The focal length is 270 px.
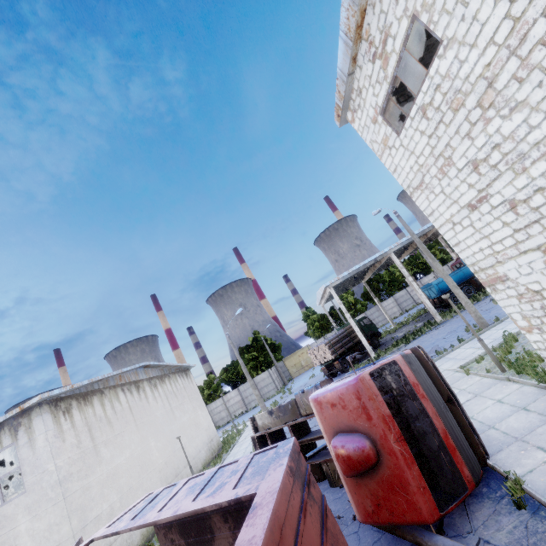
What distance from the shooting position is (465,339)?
51.0 ft

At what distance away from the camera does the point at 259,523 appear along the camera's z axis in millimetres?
2779

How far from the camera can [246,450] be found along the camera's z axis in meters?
19.8

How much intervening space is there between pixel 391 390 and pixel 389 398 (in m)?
0.45

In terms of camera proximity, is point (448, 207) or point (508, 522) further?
point (448, 207)

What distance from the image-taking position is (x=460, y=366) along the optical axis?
12.3m

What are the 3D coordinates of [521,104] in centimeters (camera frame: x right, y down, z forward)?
(473, -320, 519)

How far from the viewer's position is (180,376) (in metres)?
25.2

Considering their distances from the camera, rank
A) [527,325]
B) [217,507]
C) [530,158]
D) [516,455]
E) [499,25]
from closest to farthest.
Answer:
[217,507]
[499,25]
[530,158]
[516,455]
[527,325]

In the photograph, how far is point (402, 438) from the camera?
5.64 m

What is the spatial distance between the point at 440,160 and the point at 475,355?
10.2m

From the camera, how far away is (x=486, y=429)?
7586 mm

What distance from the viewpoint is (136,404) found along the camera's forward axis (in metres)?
17.8

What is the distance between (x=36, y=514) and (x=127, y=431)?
16.7 ft

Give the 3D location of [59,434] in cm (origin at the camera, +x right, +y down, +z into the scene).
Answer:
(-950, 719, 1214)

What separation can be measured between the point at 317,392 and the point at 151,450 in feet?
50.2

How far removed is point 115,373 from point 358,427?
15.9m

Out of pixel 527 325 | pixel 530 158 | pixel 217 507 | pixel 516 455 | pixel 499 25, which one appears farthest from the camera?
pixel 527 325

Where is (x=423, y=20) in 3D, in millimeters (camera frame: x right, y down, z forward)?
(3333, -5580, 6043)

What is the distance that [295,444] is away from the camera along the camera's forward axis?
15.4ft

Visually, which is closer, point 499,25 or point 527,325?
point 499,25

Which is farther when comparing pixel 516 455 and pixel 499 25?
pixel 516 455

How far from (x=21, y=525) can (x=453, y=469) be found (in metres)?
15.9
